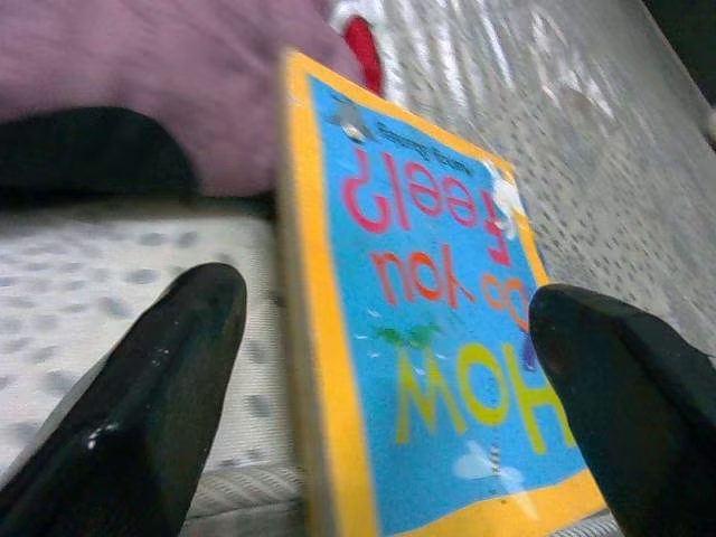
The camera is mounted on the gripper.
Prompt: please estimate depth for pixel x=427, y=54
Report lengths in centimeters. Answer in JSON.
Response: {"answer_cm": 31.9}

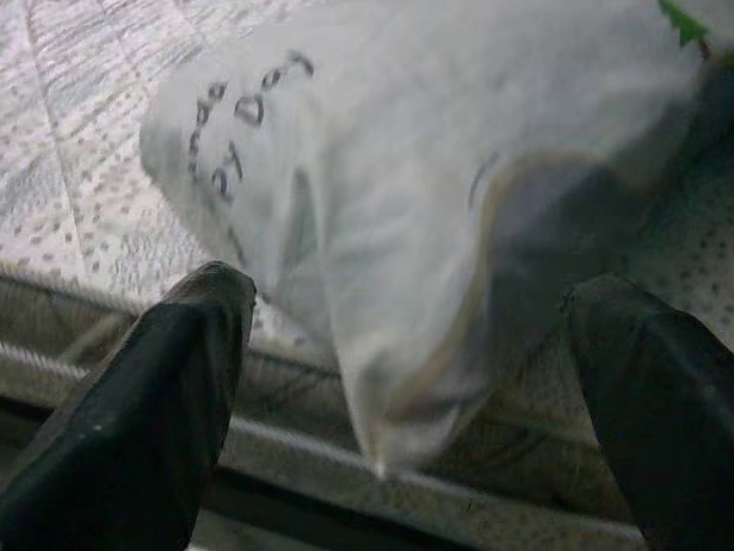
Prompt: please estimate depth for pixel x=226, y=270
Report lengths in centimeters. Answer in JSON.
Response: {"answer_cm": 9.5}

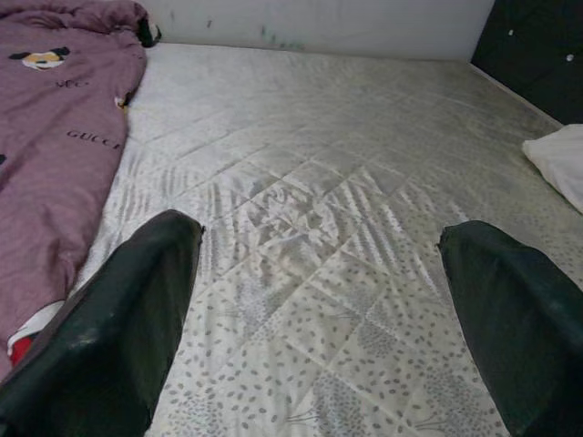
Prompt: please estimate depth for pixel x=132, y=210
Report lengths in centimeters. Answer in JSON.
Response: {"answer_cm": 60.7}

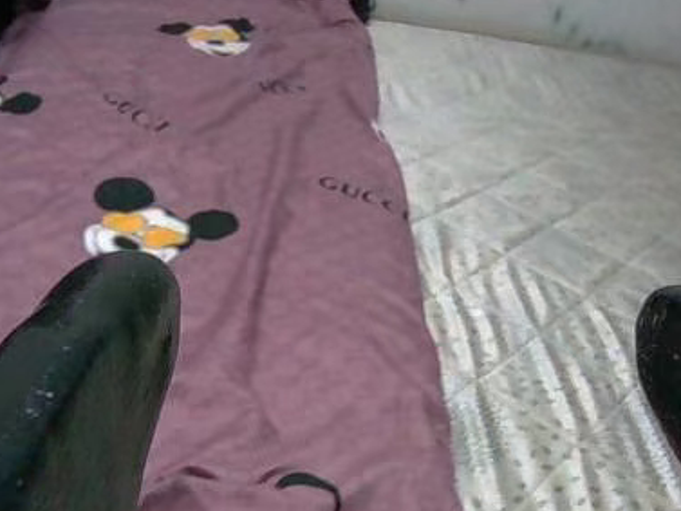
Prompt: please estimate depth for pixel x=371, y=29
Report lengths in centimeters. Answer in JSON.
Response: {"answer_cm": 126.0}

